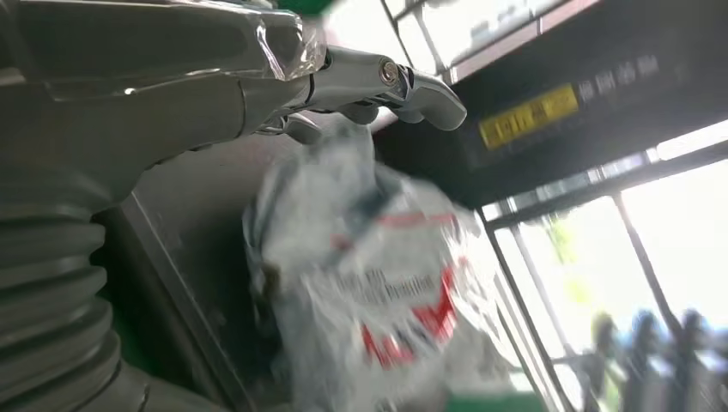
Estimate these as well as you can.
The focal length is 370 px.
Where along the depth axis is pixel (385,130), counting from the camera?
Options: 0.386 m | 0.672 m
0.386 m
